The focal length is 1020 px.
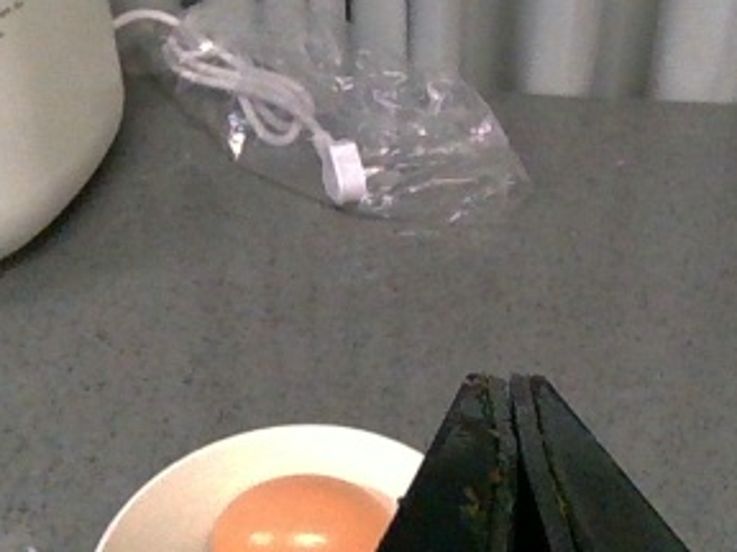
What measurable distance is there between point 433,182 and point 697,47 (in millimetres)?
228

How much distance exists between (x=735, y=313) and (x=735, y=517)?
0.414ft

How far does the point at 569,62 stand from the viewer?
655 millimetres

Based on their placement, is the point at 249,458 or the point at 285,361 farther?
the point at 285,361

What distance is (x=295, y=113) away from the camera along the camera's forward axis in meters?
0.577

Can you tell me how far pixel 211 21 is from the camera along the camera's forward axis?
62.6cm

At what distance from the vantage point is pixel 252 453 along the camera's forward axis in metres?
0.338

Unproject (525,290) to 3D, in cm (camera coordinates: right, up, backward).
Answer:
(7.5, -0.6, -48.4)

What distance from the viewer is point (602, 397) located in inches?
16.72

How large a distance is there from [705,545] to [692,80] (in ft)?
1.245

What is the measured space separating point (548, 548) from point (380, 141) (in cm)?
47.3

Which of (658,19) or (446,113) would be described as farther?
(658,19)

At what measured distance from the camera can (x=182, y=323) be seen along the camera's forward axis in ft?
1.523

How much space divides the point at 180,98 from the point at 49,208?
6.87 inches

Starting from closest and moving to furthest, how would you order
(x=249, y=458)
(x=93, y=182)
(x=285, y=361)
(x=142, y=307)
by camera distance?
(x=249, y=458), (x=285, y=361), (x=142, y=307), (x=93, y=182)

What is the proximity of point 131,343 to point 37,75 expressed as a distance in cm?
12.6

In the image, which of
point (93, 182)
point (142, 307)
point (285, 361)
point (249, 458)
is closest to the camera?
point (249, 458)

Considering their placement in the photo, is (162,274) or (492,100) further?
(492,100)

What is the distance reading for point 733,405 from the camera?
1.378 feet

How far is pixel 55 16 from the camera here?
45.3 centimetres

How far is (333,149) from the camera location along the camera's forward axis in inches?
21.31

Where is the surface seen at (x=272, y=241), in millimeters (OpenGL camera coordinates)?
(-48, 18, -519)

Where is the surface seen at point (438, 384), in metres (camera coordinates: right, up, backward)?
(0.029, -0.045, -0.431)
